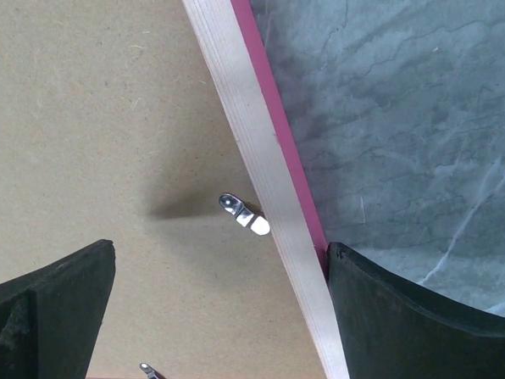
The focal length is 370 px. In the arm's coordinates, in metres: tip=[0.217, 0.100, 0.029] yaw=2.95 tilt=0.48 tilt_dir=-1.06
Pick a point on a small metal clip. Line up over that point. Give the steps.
Small metal clip: at (249, 218)
Spot straight below the gripper: (232, 226)
Offset right in the image ≈ 0.008 m
Offset up in the image ≈ 0.006 m
Image right, in the arm's axes = (cos(yaw), sin(yaw)) = (cos(2.95), sin(2.95)) = (-0.982, 0.190)
Image up, in the arm's axes = (-sin(yaw), cos(yaw)) = (-0.190, -0.982)
Move = offset right × image right + offset up × image up = 0.008 × (-0.982, 0.190) + 0.006 × (-0.190, -0.982) = (-0.009, -0.004) m
Goal = tip + move = (0.217, 0.100) + (-0.009, -0.004) = (0.208, 0.096) m
Length of the move = √((-0.009)² + (-0.004)²) = 0.010 m
Lined up before moving (within 0.02 m)? 0.010 < 0.02, so yes
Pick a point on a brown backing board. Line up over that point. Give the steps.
Brown backing board: at (50, 139)
Spot straight below the gripper: (232, 226)
Offset right in the image ≈ -0.092 m
Offset up in the image ≈ 0.030 m
Image right, in the arm's axes = (cos(yaw), sin(yaw)) = (cos(2.95), sin(2.95)) = (-0.982, 0.190)
Image up, in the arm's axes = (-sin(yaw), cos(yaw)) = (-0.190, -0.982)
Move = offset right × image right + offset up × image up = -0.092 × (-0.982, 0.190) + 0.030 × (-0.190, -0.982) = (0.085, -0.047) m
Goal = tip + move = (0.217, 0.100) + (0.085, -0.047) = (0.302, 0.053) m
Length of the move = √(0.085² + (-0.047)²) = 0.097 m
Lined up before moving (within 0.02 m)? 0.097 ≥ 0.02, so no
